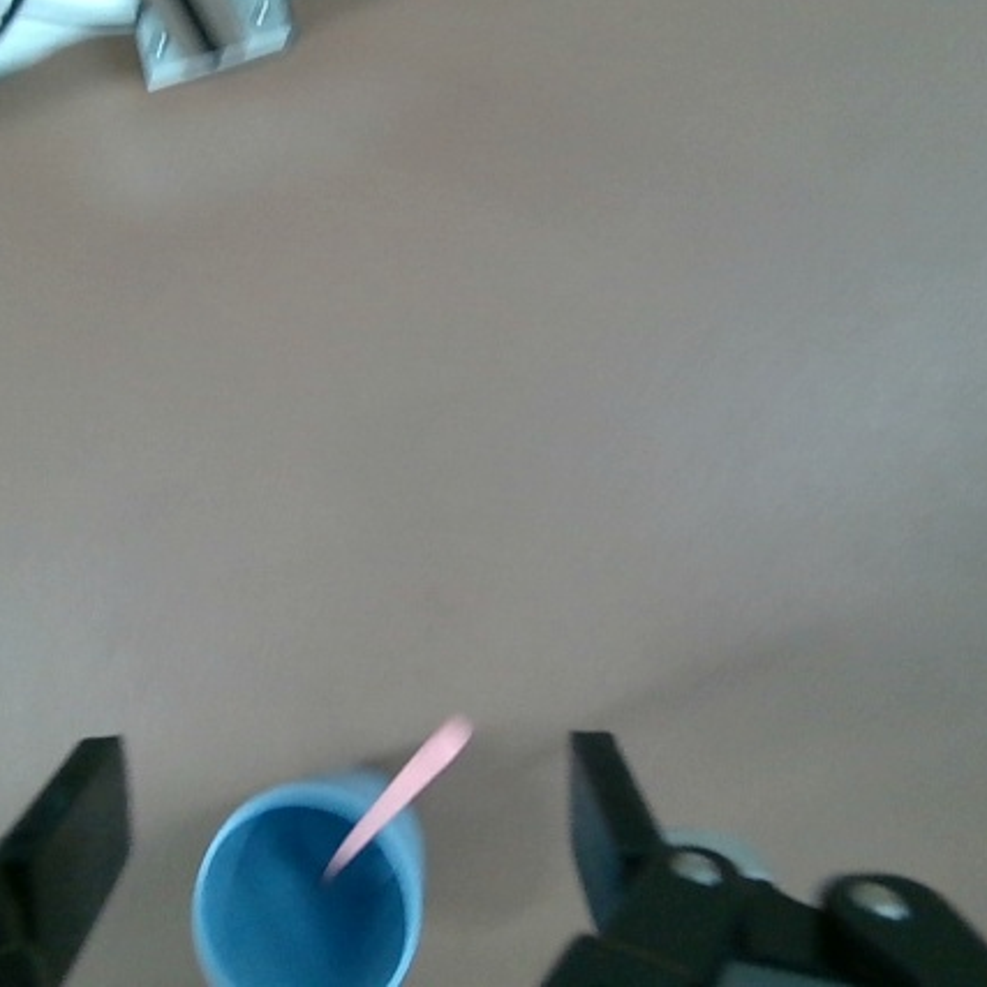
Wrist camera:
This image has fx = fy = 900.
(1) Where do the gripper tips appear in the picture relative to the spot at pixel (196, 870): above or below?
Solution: Above.
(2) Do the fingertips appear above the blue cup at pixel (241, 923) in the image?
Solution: Yes.
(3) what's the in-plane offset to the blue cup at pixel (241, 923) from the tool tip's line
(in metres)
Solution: 0.049 m to the left, 0.138 m down.
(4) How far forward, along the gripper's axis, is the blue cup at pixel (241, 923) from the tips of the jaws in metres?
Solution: 0.149 m.
